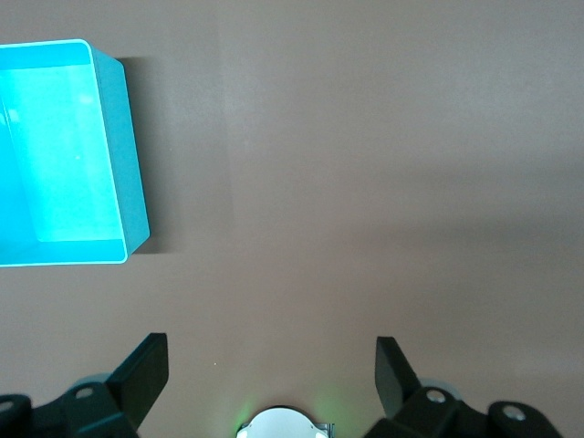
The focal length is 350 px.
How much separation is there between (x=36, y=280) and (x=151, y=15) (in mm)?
532

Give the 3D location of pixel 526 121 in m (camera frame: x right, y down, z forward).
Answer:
(0.369, -0.161, 0.557)

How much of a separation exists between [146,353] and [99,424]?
0.146ft

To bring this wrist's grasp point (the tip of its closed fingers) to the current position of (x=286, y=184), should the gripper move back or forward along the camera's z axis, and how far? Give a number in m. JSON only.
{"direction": "forward", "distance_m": 0.441}

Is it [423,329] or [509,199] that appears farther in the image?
[423,329]

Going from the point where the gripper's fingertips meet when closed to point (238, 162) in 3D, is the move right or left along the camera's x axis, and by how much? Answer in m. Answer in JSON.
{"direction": "left", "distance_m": 0.085}

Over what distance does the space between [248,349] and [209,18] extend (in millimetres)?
585

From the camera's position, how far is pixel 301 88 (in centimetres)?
56.4

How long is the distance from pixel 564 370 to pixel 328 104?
660mm

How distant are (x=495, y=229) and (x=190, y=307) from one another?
0.569 metres

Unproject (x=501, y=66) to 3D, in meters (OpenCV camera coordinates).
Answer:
(0.318, -0.241, 0.539)

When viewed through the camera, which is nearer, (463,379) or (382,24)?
(382,24)

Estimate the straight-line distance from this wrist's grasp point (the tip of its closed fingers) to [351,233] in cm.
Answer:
47.1

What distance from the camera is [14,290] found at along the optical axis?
2.260 ft

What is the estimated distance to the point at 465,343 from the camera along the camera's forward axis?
2.170 feet

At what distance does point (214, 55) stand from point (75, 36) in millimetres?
229

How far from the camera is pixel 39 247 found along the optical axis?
63.3cm

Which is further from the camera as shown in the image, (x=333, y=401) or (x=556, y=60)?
(x=333, y=401)

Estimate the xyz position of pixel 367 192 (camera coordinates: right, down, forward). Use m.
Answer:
(0.123, -0.052, 0.600)

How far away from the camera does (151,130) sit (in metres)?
0.595

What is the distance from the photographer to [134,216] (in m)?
0.593

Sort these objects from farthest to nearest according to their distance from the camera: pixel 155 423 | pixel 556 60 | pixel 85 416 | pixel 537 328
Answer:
pixel 155 423 → pixel 537 328 → pixel 556 60 → pixel 85 416

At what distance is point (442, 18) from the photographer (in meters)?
0.527

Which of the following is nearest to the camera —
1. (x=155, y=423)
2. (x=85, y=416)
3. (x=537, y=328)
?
(x=85, y=416)

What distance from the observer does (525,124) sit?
1.832ft

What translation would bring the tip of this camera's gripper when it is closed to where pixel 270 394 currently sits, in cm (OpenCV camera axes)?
(-3.9, 28.7, 55.1)

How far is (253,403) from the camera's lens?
28.50 inches
